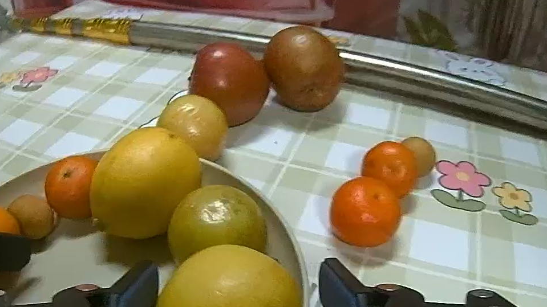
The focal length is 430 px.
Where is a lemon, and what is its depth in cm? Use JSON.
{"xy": [149, 171], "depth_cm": 20.2}
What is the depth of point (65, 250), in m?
0.22
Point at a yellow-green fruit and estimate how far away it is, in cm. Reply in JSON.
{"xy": [215, 215], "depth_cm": 18.9}
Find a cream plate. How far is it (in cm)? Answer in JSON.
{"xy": [76, 253], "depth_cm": 21.8}
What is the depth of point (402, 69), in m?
0.34
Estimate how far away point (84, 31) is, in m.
0.48
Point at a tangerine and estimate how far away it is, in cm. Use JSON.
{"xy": [364, 215], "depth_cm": 20.9}
